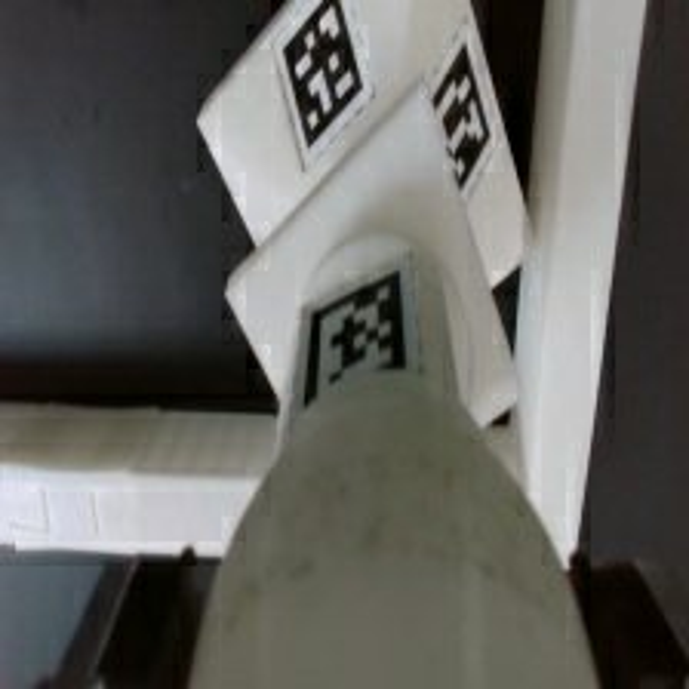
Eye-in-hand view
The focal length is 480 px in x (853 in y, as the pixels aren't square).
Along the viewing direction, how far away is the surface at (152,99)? Somewhere near 18.6 cm.
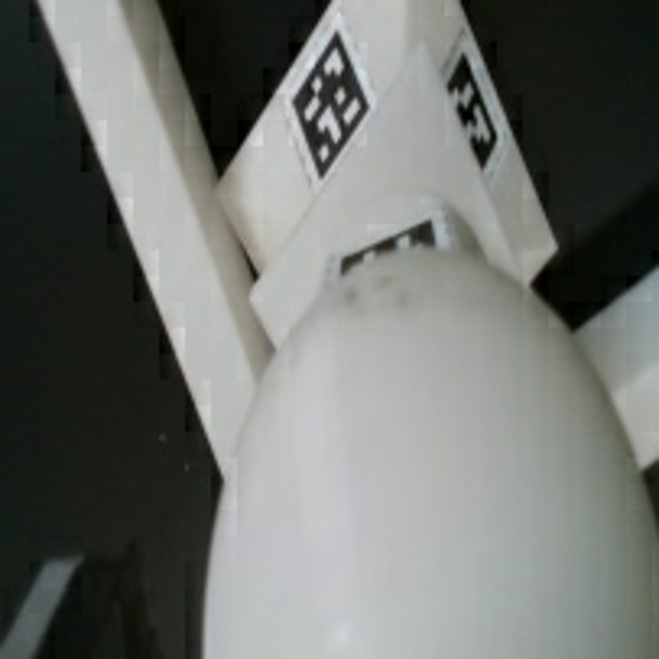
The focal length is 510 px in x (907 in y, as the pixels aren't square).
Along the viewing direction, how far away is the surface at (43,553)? Somewhere near 22.3 cm.
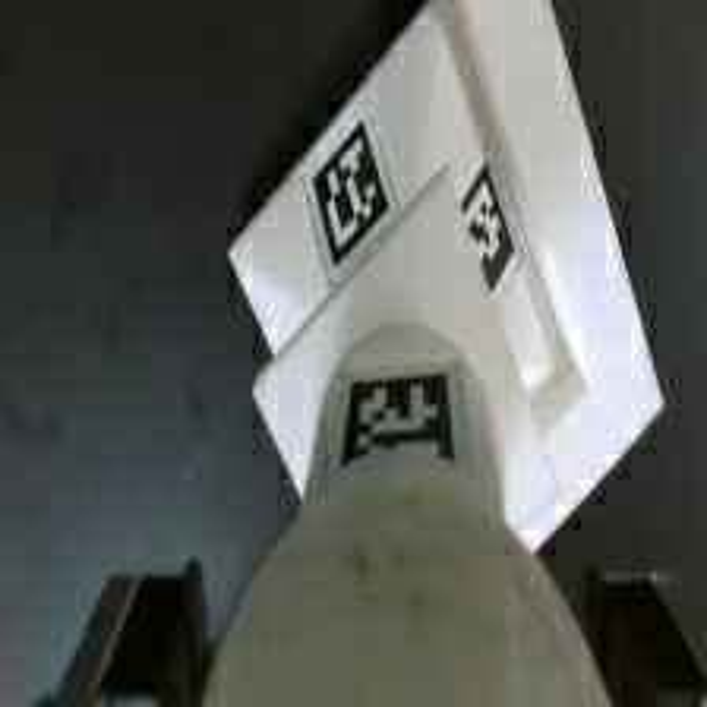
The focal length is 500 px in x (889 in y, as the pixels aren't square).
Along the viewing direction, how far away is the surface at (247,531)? Somewhere near 19.8 cm.
